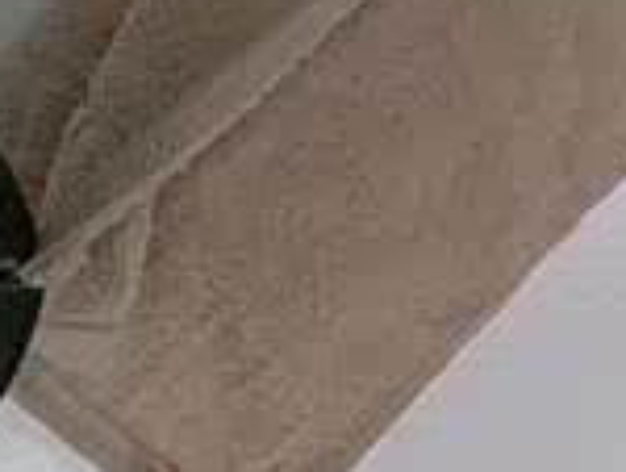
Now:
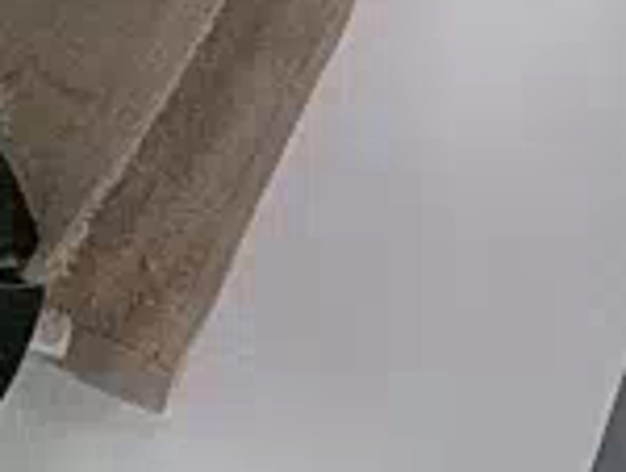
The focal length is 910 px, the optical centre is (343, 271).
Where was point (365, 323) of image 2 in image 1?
out of view
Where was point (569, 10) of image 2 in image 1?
out of view
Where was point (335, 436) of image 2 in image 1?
out of view
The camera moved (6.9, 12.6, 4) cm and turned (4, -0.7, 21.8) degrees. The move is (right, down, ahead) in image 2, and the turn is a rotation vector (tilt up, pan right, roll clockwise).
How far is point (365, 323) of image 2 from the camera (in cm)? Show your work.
Match in image 1: out of view, so can't triangulate
Depth by eye ≈ 35.6 cm
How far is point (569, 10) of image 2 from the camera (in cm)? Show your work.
Match in image 1: out of view, so can't triangulate
Depth by eye ≈ 42.0 cm
